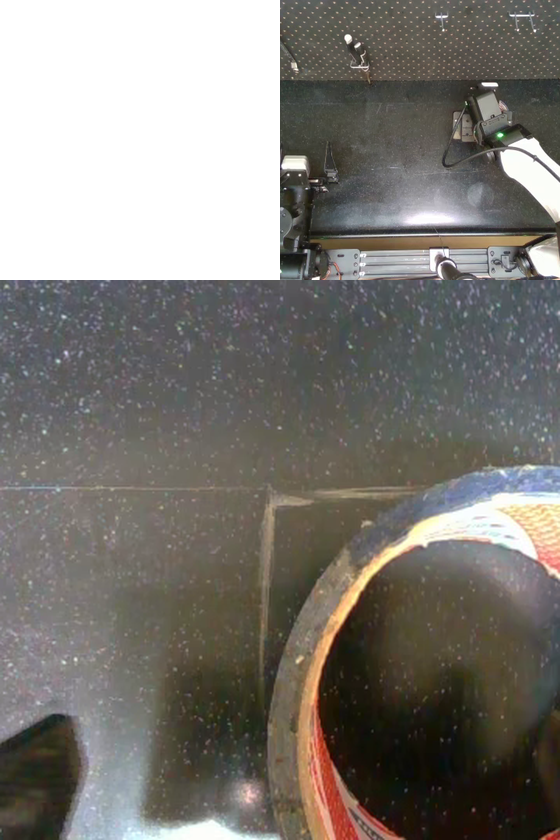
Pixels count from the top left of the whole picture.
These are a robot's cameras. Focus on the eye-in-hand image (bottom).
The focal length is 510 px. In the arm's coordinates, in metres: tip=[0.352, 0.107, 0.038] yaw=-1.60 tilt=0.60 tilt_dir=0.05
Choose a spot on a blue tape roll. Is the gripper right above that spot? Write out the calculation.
Blue tape roll: at (548, 653)
Where the gripper would land: (312, 720)
Offset right in the image ≈ 0.058 m
Offset up in the image ≈ 0.013 m
Image right, in the arm's axes = (cos(yaw), sin(yaw)) = (cos(-1.60), sin(-1.60)) = (-0.029, -1.000)
Image up, in the arm's axes = (-sin(yaw), cos(yaw)) = (1.000, -0.029)
Move = offset right × image right + offset up × image up = 0.058 × (-0.029, -1.000) + 0.013 × (1.000, -0.029) = (0.011, -0.058) m
Goal = tip + move = (0.352, 0.107) + (0.011, -0.058) = (0.363, 0.049) m
Length of the move = √(0.011² + (-0.058)²) = 0.059 m
Lined up (within 0.02 m)? 0.059 ≥ 0.02, so no
